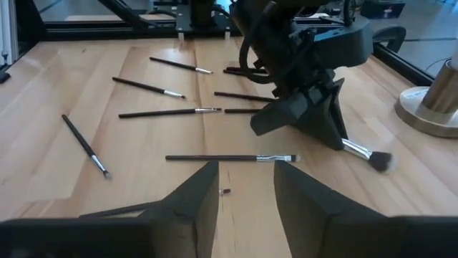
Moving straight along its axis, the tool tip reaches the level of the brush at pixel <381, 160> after 14.1 centimetres.
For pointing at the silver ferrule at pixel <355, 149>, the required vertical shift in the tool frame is down.
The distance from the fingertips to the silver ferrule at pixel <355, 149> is 22.8 centimetres.
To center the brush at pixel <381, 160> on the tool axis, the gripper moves 16.7 centimetres right and 6.9 centimetres down.
